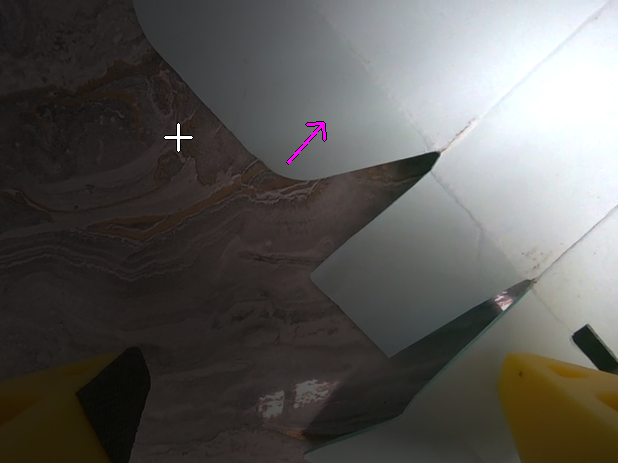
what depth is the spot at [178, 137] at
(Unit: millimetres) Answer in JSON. {"result_mm": 105}
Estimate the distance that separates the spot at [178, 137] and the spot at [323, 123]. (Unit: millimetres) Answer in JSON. {"result_mm": 41}
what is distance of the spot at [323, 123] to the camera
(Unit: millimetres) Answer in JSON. {"result_mm": 99}
